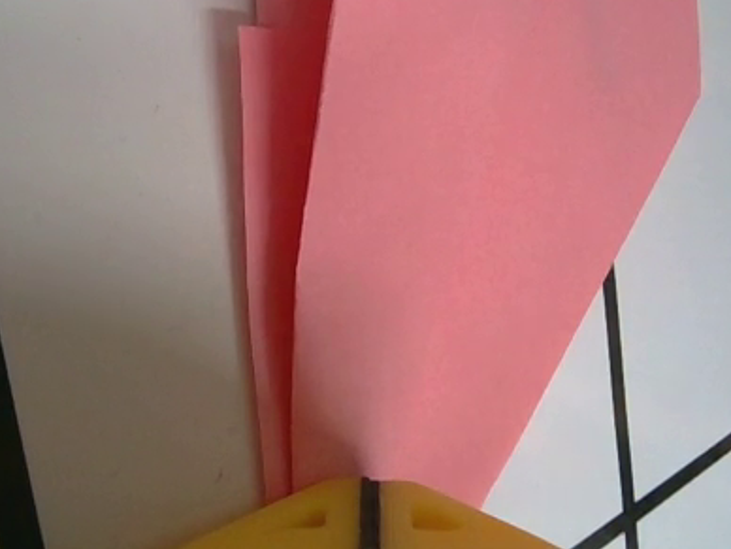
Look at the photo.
The spot at pixel (215, 512) and the spot at pixel (468, 140): which one is nearer to the camera? Answer in JSON.
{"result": "spot at pixel (215, 512)"}
Relative to the camera, is the spot at pixel (213, 155) nearer than the spot at pixel (594, 317)? Answer in JSON.
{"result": true}
What distance separates the spot at pixel (438, 238) from the camera, in inches? Answer in JSON.
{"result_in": 4.1}
Estimate the true distance between the spot at pixel (17, 444) and the spot at pixel (468, 140). Report lengths in inches. Answer in JSON.
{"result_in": 2.7}
How far does the camera sit from the spot at pixel (123, 176), in inches? Answer in JSON.
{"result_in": 3.0}
